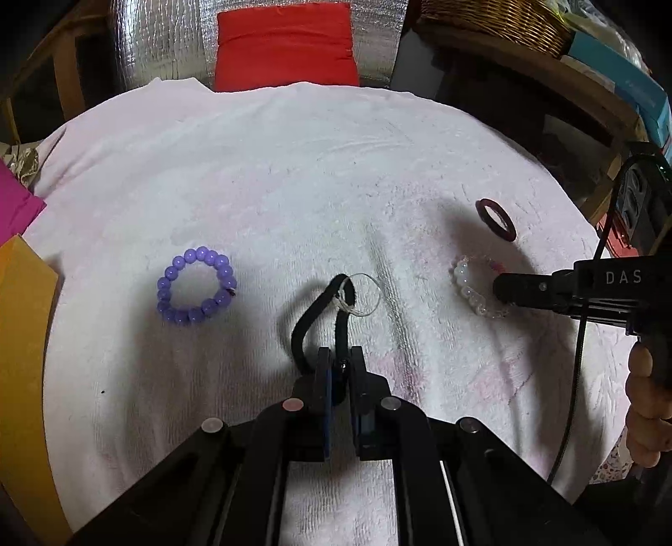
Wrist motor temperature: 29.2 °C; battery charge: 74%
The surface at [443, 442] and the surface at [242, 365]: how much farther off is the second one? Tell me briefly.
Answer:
Estimated 2.2 inches.
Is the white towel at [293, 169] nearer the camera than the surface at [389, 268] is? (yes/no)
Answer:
no
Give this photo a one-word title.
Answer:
Accessories
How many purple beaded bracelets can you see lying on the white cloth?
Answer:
There is one purple beaded bracelet on the cloth.
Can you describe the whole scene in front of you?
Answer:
A round surface covered with a white cloth has several loops and bands spread over it, including a beaded bracelet and a black band held near the gripper's jaws. Another black gripper reaches in from the right, with a person's hand beside it. Behind the cloth are a red cushion, a shiny silver surface and a wicker basket.
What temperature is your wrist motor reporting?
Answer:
My wrist motor is reporting 29.2 °C.
